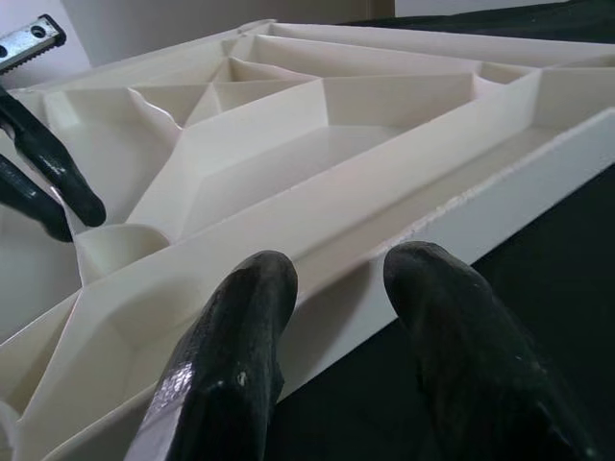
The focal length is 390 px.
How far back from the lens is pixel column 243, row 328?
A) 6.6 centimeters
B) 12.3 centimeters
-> A) 6.6 centimeters
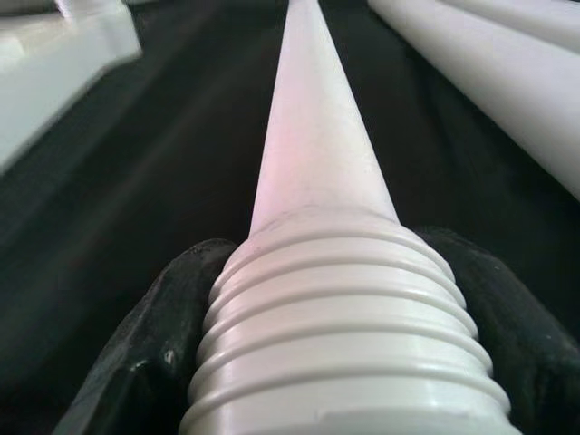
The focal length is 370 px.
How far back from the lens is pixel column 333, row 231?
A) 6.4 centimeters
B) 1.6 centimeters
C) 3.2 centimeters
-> A) 6.4 centimeters
